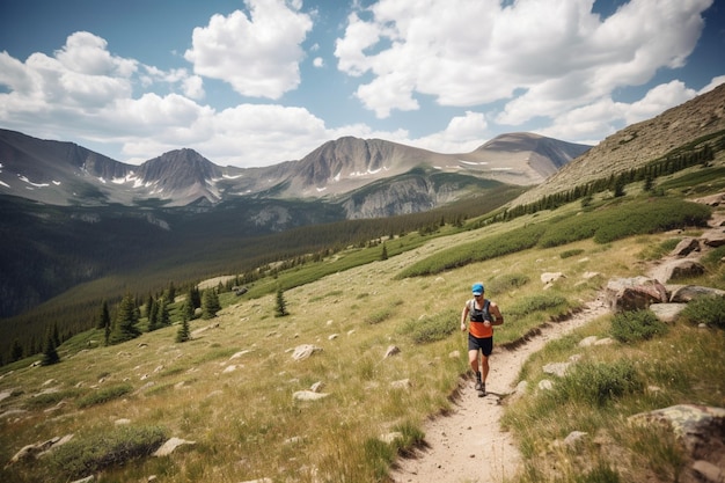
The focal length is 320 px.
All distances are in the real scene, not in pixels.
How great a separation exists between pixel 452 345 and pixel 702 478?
951 centimetres

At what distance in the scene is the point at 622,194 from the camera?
54.8 metres

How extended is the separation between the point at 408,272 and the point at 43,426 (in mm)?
35750

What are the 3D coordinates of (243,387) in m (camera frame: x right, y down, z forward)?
(-5.13, 6.31, 13.83)

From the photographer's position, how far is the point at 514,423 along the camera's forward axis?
6902 mm

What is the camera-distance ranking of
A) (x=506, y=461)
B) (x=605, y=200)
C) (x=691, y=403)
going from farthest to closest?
(x=605, y=200) → (x=506, y=461) → (x=691, y=403)

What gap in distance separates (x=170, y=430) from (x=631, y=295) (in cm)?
1575

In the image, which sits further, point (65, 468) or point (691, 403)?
point (65, 468)

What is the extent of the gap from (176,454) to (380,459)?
19.1ft

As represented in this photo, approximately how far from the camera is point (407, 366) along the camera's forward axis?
12117 millimetres

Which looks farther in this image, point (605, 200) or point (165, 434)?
point (605, 200)

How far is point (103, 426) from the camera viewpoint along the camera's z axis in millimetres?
11977

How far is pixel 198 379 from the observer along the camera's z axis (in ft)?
60.0

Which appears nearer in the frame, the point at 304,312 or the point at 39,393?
the point at 39,393

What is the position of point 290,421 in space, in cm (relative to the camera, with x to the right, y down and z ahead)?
(-215, 533, 950)

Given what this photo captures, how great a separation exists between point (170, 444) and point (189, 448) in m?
0.64

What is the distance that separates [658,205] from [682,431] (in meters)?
32.1

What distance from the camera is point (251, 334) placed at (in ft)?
106

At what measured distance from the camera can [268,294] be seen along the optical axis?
7700 centimetres

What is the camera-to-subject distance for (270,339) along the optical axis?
26.5 m

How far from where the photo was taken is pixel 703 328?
758 centimetres

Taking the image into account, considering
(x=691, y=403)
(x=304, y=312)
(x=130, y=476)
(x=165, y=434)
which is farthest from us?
(x=304, y=312)

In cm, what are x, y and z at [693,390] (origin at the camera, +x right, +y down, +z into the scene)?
(552, 249, 534)
